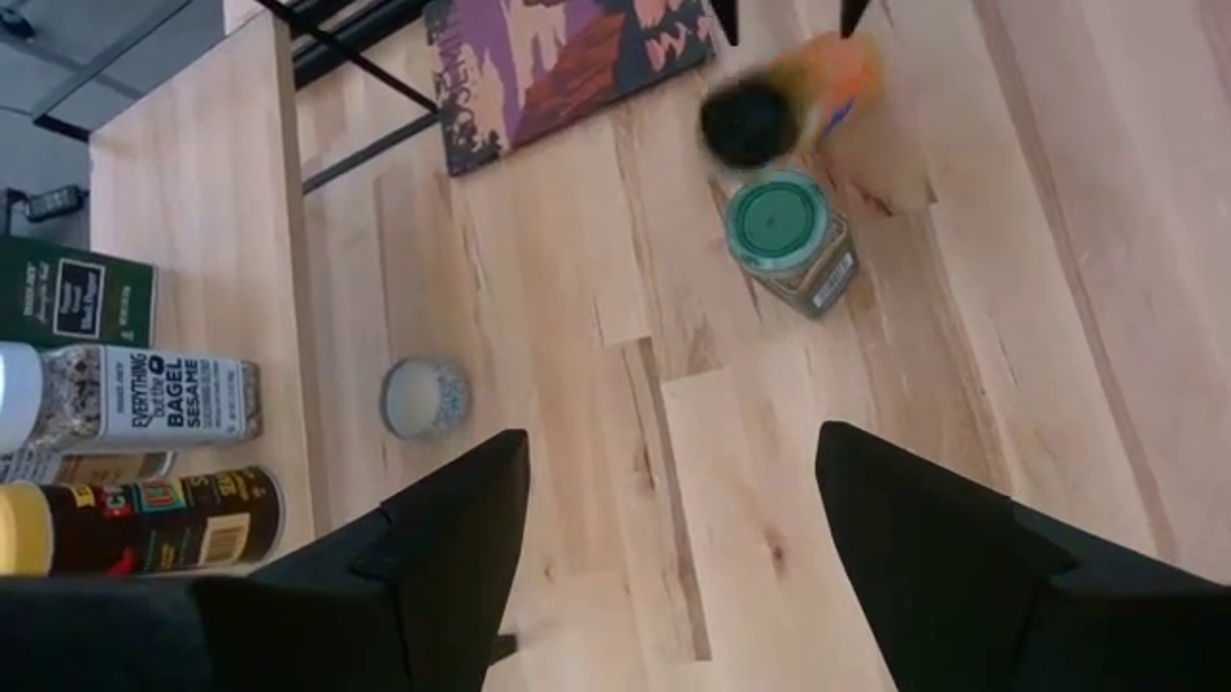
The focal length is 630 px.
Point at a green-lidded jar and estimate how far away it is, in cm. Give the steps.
Location: (789, 233)
Endpoints: (757, 276), (829, 204)
Apparent span = √((829 − 757)² + (276 − 204)²) = 102 px
Actual span ≈ 4.0 cm
Distance = focal length × actual span / apparent span = 630 × 4.0 / 102 = 24.7 cm
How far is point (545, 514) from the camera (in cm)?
41.5
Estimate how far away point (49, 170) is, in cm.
230.1
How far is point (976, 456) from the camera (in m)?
0.31
